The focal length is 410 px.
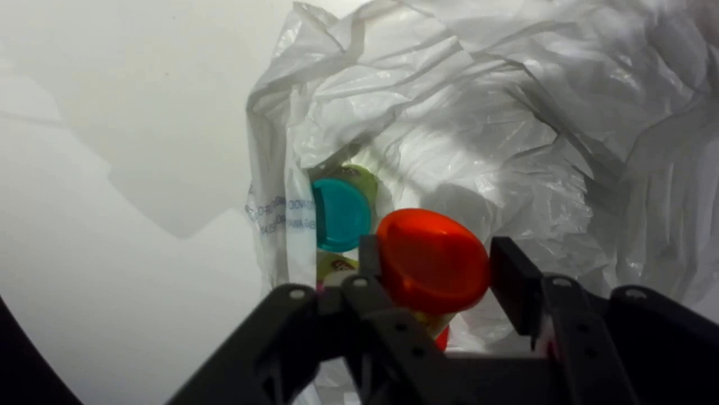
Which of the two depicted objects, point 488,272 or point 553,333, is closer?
point 553,333

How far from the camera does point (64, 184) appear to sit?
1.253 feet

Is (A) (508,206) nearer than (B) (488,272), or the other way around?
(B) (488,272)

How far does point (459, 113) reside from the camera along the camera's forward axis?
27.4 cm

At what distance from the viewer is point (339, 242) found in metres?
0.273

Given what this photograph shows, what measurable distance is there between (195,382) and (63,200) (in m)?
0.396

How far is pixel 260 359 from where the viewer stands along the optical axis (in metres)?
0.091

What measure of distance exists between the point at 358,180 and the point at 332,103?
81mm

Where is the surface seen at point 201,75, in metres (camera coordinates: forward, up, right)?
(0.307, 0.097, -0.119)

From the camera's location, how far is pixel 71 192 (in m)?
0.384

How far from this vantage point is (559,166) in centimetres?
27.8

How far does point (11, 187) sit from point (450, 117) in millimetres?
413

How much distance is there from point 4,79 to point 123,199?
0.133 meters

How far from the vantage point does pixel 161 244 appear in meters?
0.391

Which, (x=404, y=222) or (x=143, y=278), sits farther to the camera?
(x=143, y=278)

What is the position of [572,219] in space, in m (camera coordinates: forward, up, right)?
(0.285, -0.009, 0.146)

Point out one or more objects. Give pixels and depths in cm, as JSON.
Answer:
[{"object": "teal-lidded tub", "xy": [342, 216], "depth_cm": 26.3}]

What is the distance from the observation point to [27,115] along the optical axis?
356mm
